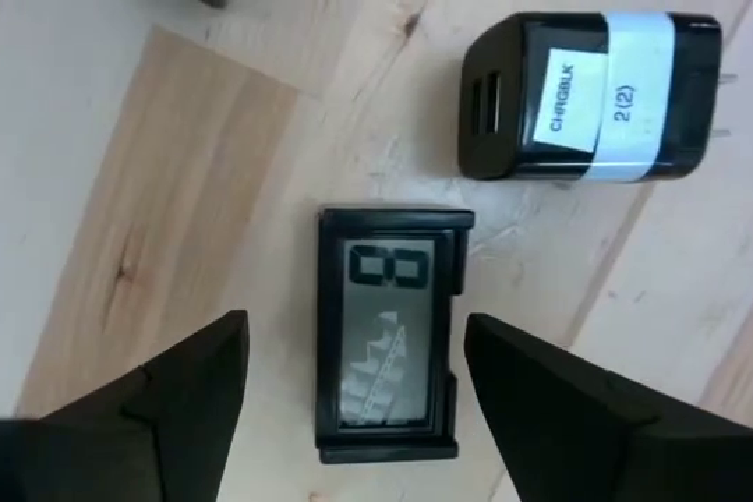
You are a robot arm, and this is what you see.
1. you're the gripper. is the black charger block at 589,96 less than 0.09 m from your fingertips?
yes
